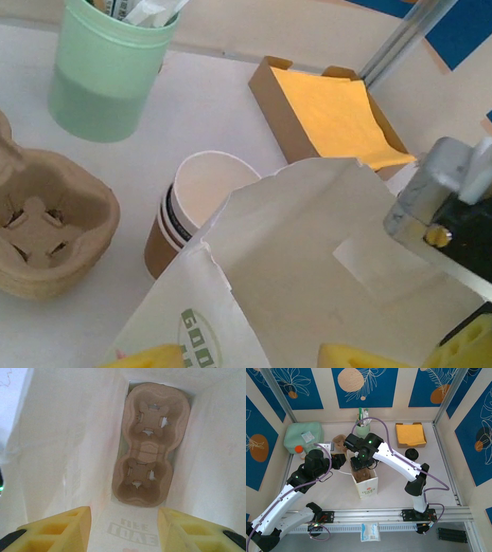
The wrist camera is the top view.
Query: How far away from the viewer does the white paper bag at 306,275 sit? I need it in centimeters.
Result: 25.8 cm or so.
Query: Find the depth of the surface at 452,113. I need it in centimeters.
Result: Its depth is about 80.8 cm.
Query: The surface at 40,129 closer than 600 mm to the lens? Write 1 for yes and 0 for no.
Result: 1
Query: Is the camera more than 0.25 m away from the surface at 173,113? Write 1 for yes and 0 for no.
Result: 1
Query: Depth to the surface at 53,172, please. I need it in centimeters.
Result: About 34.4 cm.
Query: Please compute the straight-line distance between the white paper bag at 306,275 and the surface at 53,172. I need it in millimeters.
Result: Close to 225 mm.
